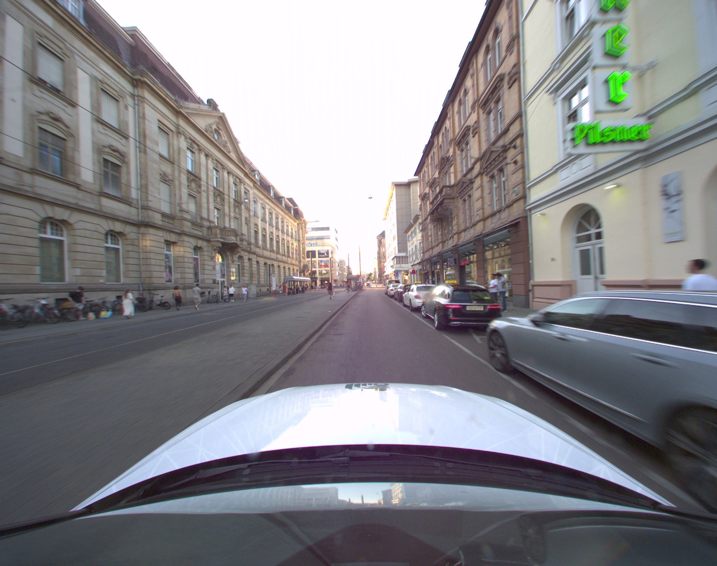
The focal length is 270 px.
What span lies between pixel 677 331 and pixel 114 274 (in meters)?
26.0

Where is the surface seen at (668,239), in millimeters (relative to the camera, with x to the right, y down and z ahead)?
(7381, -1011, 6491)

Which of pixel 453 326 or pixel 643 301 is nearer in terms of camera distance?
pixel 643 301

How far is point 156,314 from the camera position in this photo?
642 inches

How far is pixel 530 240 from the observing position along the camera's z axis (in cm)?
1179

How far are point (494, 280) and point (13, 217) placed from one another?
2294cm

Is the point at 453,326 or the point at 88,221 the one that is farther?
the point at 88,221

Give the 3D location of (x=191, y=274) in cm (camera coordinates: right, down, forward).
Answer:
(-1555, -66, 2419)

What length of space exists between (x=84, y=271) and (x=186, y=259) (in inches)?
308

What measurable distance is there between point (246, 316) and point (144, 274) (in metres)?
12.3

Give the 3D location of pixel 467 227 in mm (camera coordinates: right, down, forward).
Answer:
(7277, -3724, 18842)

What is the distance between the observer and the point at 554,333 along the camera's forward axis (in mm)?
3266

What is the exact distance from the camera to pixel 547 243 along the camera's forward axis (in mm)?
10746

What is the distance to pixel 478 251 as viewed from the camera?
55.3 ft

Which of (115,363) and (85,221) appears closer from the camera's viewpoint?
(115,363)

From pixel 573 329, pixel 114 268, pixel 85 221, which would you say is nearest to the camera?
pixel 573 329

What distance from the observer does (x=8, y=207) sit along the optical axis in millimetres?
12656

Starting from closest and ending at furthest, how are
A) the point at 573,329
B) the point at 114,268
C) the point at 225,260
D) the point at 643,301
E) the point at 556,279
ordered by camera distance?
1. the point at 643,301
2. the point at 573,329
3. the point at 556,279
4. the point at 114,268
5. the point at 225,260

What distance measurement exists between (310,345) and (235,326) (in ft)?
13.5

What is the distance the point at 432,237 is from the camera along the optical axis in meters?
29.3

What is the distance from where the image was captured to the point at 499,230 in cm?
1262

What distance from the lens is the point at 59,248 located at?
15400mm

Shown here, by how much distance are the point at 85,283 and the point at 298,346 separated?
58.6 feet
